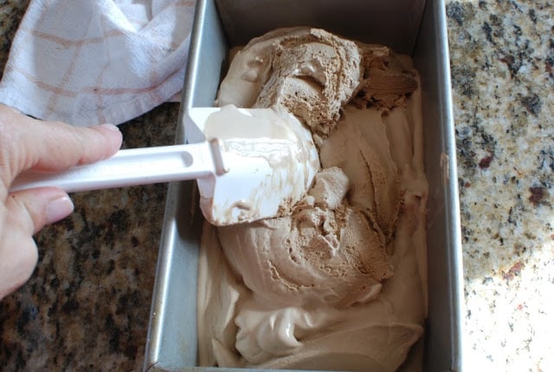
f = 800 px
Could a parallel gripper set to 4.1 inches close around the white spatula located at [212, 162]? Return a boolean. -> True
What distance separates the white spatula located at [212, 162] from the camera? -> 14.9 inches
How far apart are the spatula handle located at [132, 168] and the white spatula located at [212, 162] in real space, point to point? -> 1.5 inches
